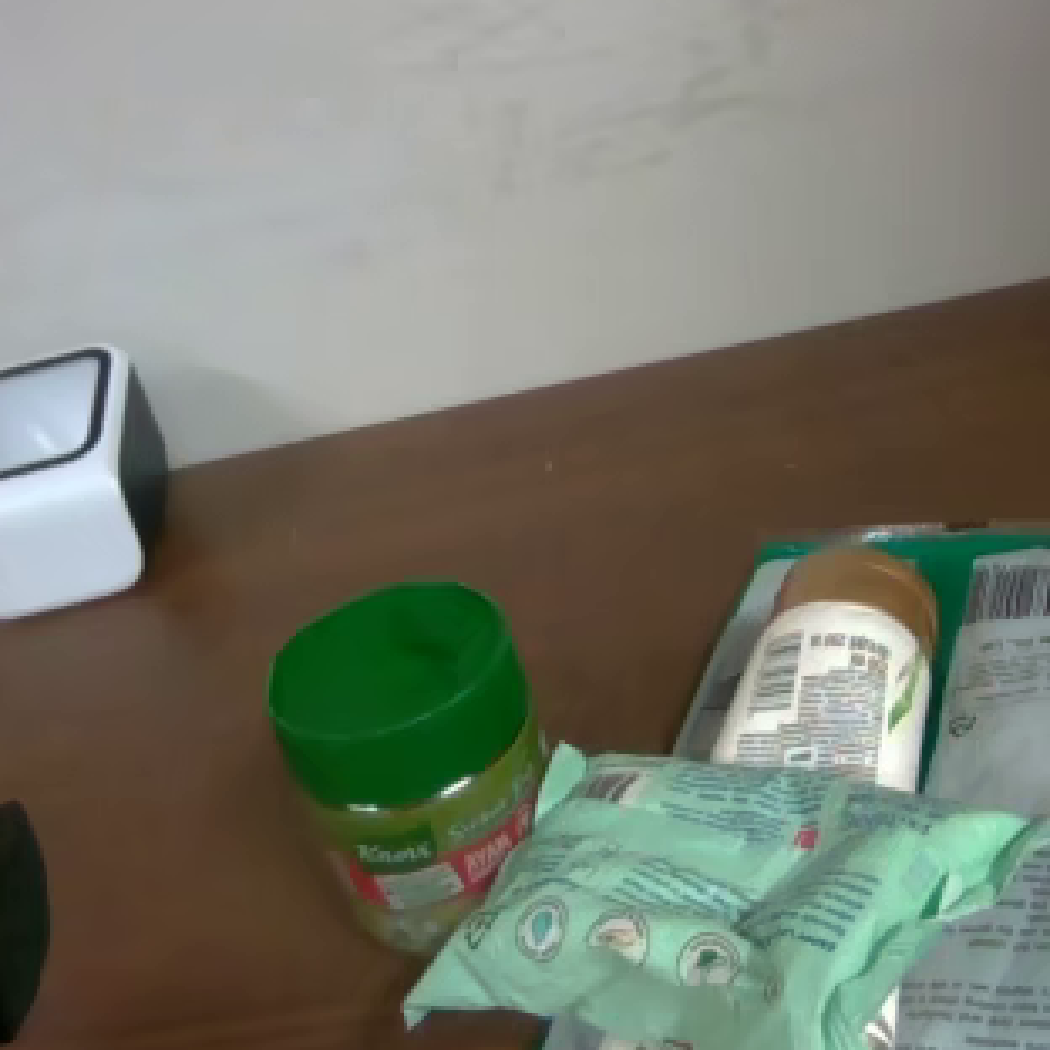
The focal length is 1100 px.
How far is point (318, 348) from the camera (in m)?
0.618
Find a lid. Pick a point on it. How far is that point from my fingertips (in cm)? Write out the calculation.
Where the fingertips would meet: pixel (553, 885), depth ≈ 9.5 cm
Lid: pixel (398, 684), depth ≈ 27.3 cm
Forward = object depth - fingertip depth = 27.3 - 9.5 = 17.8 cm
Right of the fingertips ≈ -3.9 cm
Down from the fingertips ≈ 1.5 cm
Distance = sqrt(forward^2 + right^2 + down^2) = sqrt(17.8^2 + (-3.9)^2 + 1.5^2) = 18.3 cm
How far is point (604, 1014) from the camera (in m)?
0.206
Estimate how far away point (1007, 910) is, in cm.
24.5
